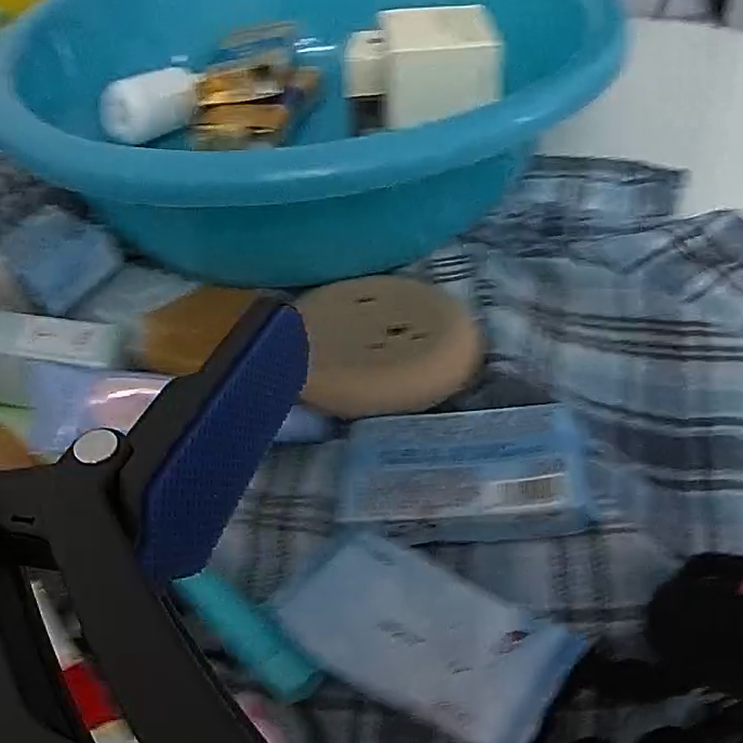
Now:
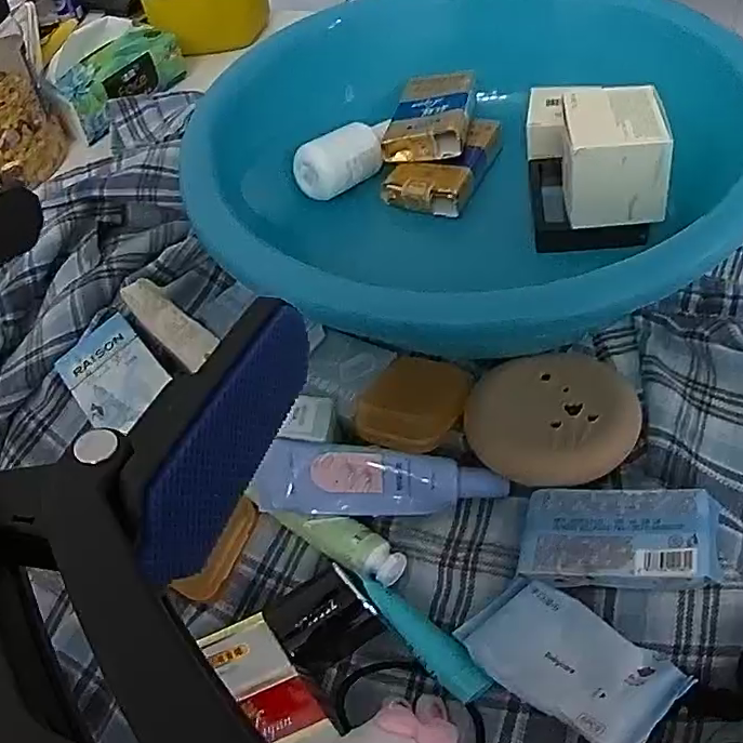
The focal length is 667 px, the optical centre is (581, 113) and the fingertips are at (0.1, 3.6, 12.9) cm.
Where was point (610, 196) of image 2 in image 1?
[433, 100]
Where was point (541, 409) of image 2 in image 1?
[359, 331]
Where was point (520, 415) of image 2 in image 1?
[336, 340]
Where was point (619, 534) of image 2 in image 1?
[462, 465]
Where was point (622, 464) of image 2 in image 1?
[461, 393]
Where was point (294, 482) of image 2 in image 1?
[71, 416]
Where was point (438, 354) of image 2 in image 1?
[243, 281]
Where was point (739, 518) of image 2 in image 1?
[614, 449]
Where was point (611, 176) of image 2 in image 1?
[435, 81]
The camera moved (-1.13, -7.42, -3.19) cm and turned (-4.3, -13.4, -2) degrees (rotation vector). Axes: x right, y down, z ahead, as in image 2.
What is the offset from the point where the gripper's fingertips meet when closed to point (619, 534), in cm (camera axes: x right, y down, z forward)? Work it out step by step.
In image 1: (462, 465)
Lens distortion: too large to triangulate
Depth: about 22.8 cm
Right of the camera: about 1.5 cm
Down from the camera: about 16.9 cm
From the fingertips = (right, down, depth) - fingertips = (1.5, 16.9, 22.8) - (0.1, 3.6, 12.9) = (1.4, 13.3, 9.9) cm
Between the fingers? no
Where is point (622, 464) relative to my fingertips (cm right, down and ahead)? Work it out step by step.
In image 1: (461, 393)
Lens distortion: too large to triangulate
Depth: about 27.5 cm
Right of the camera: about 1.9 cm
Down from the camera: about 16.1 cm
From the fingertips = (right, down, depth) - fingertips = (1.9, 16.1, 27.5) - (0.1, 3.6, 12.9) = (1.8, 12.5, 14.6) cm
Between the fingers? no
